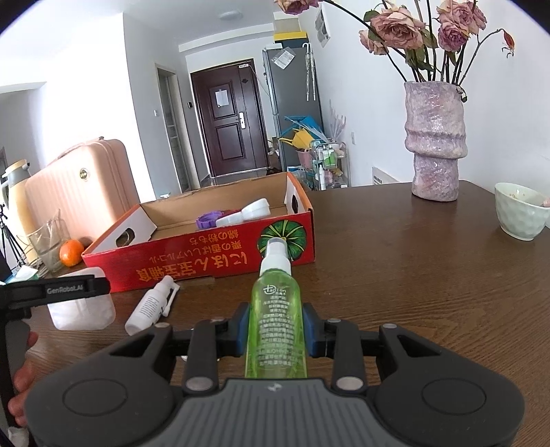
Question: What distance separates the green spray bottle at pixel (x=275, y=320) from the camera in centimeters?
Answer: It's roughly 11.9 centimetres from the lens.

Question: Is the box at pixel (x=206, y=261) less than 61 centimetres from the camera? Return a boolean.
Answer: true

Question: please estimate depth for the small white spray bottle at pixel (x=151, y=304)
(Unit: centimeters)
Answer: Estimated at 25.0 centimetres.

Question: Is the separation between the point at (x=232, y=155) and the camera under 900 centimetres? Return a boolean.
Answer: true

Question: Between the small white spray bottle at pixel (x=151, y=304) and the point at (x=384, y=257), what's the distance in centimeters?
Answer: That's roughly 28.2 centimetres.

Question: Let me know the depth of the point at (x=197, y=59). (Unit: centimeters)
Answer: The point at (x=197, y=59) sits about 348.9 centimetres away.

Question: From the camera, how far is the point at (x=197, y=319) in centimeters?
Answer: It's 25.7 centimetres away.

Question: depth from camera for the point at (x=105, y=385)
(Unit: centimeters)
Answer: 4.7 centimetres, roughly.

